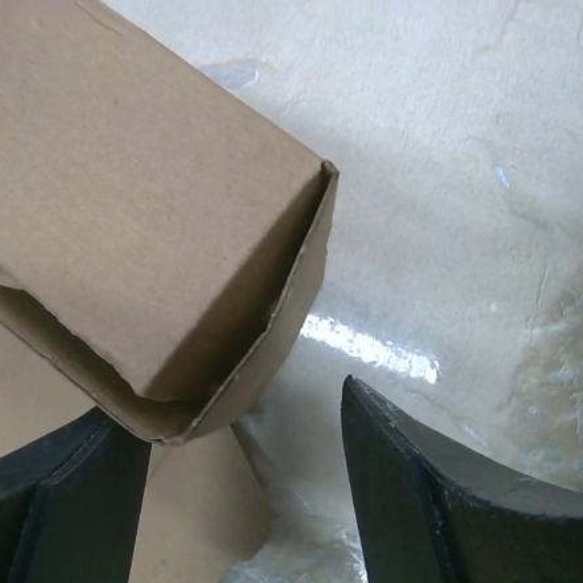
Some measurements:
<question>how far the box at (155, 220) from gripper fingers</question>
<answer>63 millimetres.</answer>
